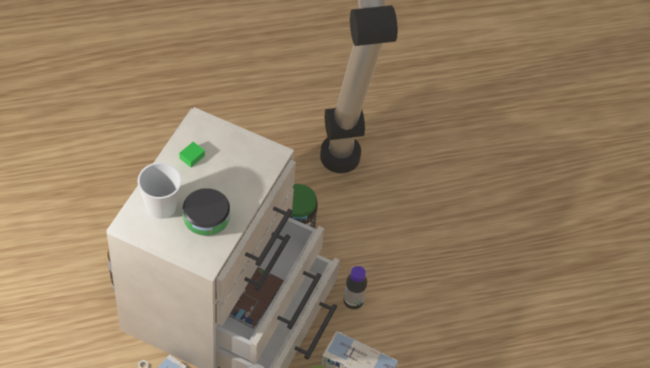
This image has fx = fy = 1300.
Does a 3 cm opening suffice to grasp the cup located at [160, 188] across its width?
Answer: no
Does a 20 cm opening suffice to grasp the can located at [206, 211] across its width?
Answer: yes
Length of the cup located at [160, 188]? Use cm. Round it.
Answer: 10 cm
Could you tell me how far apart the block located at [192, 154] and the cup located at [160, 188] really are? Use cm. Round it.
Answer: 9 cm
